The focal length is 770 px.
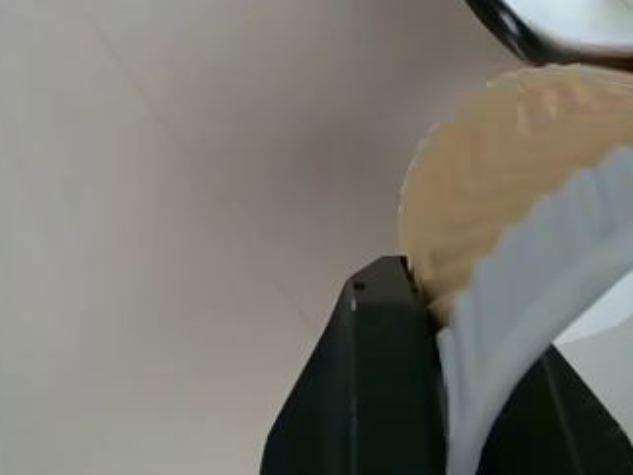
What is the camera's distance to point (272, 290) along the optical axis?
0.35 m

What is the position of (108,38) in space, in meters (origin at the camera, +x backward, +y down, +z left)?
(-0.373, -0.097, 0.101)

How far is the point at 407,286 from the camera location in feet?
0.26

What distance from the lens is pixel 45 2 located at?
15.29 inches

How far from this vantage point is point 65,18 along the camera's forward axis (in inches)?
15.14

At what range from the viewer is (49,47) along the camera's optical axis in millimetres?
393

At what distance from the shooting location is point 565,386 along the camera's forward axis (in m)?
0.07

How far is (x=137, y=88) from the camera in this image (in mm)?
370

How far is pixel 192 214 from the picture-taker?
36.9 cm

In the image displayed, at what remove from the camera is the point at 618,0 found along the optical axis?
24.4cm
